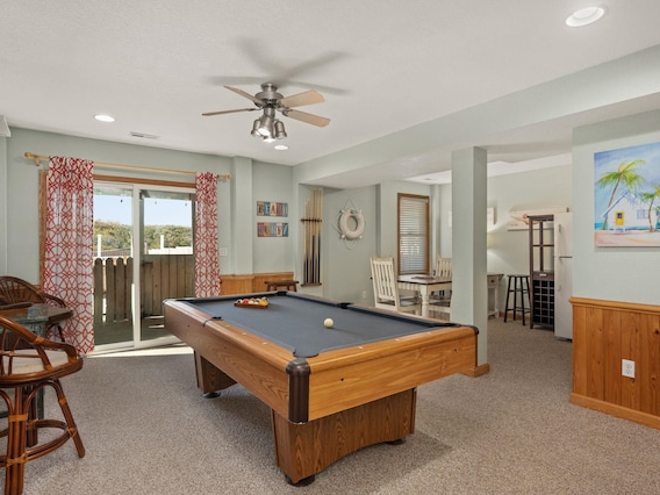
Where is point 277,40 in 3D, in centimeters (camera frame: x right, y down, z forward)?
(-30, -116, 219)

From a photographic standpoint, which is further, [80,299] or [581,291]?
[80,299]

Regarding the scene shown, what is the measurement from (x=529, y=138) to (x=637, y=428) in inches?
86.2

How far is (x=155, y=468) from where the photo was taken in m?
2.05

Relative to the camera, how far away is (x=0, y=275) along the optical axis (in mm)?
3735

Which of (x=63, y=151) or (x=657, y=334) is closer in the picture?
(x=657, y=334)

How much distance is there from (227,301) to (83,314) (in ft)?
5.97

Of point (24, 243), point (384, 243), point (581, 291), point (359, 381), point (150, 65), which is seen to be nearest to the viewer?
point (359, 381)

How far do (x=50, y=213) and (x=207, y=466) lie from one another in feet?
10.6

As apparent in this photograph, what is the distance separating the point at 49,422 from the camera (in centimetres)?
219

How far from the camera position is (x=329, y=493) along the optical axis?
186cm

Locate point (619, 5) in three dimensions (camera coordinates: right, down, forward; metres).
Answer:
(1.37, -1.14, 1.90)

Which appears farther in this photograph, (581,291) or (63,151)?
(63,151)

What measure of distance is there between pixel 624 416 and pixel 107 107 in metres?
4.50

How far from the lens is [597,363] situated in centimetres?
287

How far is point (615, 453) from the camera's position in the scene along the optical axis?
2253 millimetres

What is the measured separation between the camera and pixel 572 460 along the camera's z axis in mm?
2169

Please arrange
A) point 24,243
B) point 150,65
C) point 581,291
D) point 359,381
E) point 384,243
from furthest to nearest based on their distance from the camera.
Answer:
point 384,243, point 24,243, point 581,291, point 150,65, point 359,381

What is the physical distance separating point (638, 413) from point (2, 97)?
5105 millimetres

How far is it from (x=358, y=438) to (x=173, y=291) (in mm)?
3722

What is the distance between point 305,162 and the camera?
5371mm

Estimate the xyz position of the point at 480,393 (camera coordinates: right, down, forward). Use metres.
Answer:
(1.20, 1.16, 3.17)

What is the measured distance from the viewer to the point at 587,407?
2.89 m
